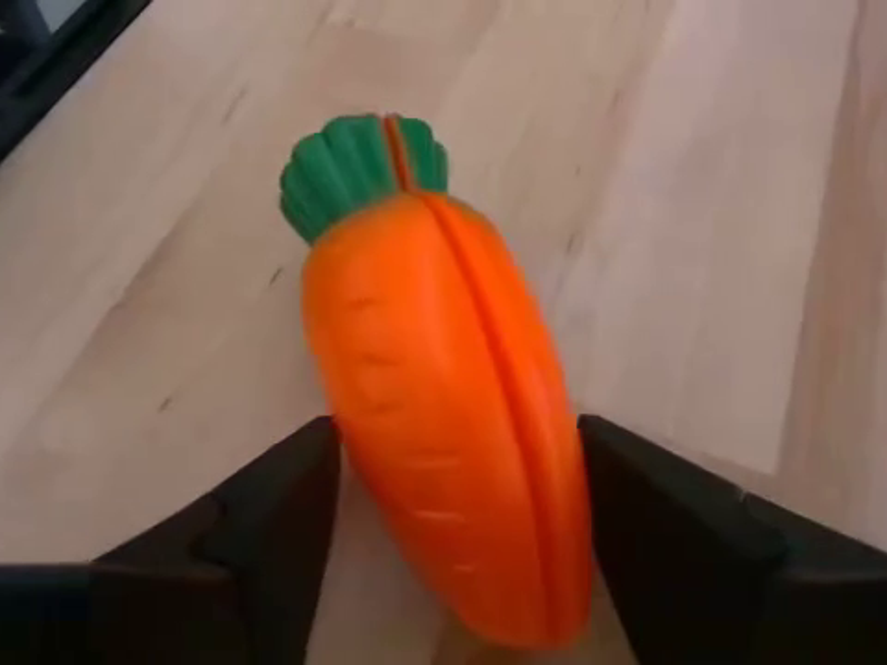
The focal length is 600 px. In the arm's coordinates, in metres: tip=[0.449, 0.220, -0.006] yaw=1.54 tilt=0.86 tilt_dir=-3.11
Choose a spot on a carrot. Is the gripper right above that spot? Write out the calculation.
Carrot: pixel (442, 399)
Where the gripper would land: (467, 440)
Offset right in the picture: about -0.004 m
Offset up in the picture: about -0.003 m
Picture right, in the arm's axes = (cos(yaw), sin(yaw)) = (cos(1.54), sin(1.54)) = (0.031, 1.000)
Picture up, in the arm's axes = (-sin(yaw), cos(yaw)) = (-1.000, 0.031)
Move = offset right * picture right + offset up * picture up = -0.004 * (0.031, 1.000) + (-0.003) * (-1.000, 0.031) = (0.003, -0.004) m
Target = tip + move = (0.449, 0.220) + (0.003, -0.004) = (0.452, 0.216) m
Distance to move = sqrt(0.003^2 + (-0.004)^2) = 0.005 m
Lined up (within 0.02 m)? 0.005 < 0.02, so yes
